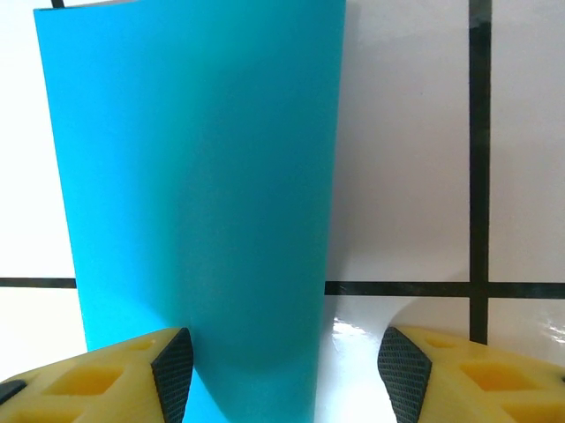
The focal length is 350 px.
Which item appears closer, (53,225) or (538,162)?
(538,162)

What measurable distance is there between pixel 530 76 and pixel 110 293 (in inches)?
4.88

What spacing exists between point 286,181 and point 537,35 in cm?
5.7

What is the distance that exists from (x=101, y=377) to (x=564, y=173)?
104 mm

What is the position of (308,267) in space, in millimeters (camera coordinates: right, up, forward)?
(7, -13, 89)

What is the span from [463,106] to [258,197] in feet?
0.16

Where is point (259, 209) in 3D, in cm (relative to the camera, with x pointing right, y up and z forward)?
(-0.6, 0.1, 8.7)

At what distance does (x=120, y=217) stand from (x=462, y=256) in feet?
0.30

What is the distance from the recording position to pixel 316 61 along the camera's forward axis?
0.247ft

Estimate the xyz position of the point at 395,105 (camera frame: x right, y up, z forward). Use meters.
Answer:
(0.024, 0.024, 0.075)

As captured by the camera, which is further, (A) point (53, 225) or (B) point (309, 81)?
(A) point (53, 225)

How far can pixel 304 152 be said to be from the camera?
8.1cm

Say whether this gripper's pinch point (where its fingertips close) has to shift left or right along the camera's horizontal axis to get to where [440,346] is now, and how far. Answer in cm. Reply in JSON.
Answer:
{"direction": "right", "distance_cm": 3.2}

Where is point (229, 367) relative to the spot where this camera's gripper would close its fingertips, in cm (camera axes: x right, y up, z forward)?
(-1.8, -1.1, 1.0)

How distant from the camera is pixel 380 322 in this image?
0.09 m

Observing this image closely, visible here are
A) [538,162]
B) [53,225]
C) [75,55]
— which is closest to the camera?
[538,162]

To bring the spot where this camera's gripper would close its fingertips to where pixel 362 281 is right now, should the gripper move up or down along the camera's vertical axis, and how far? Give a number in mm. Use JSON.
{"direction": "up", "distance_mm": 17}

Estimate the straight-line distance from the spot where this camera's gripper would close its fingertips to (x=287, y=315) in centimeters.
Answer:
0.8

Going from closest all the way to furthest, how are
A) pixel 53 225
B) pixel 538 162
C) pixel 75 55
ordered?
pixel 538 162, pixel 75 55, pixel 53 225

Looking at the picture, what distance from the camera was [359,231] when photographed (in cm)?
8.5

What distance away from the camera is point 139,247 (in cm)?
10.2

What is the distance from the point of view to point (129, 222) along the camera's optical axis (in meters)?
0.10

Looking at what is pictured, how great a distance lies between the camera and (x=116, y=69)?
8.9 centimetres

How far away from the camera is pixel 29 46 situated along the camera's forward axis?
0.10 m

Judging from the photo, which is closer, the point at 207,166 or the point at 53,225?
the point at 207,166

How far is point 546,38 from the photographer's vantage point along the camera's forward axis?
0.212 ft

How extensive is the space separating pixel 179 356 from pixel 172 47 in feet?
0.25
